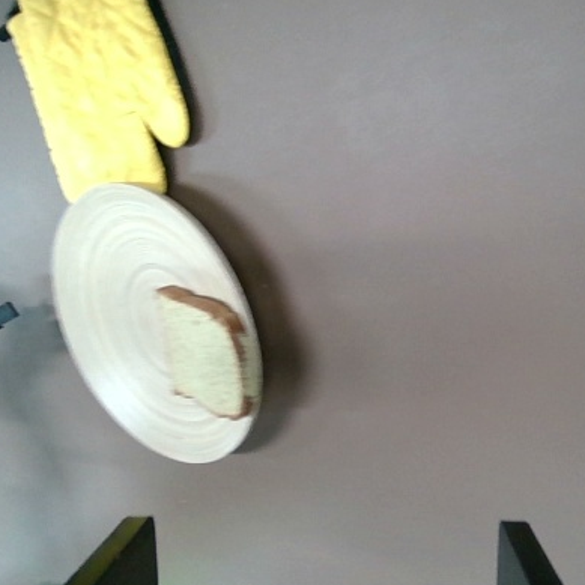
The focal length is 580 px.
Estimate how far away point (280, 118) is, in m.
0.47
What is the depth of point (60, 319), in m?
0.69
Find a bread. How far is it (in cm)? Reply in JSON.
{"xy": [205, 351], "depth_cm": 54.3}
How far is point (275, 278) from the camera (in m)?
0.53
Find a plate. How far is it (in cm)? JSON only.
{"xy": [110, 289], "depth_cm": 65.1}
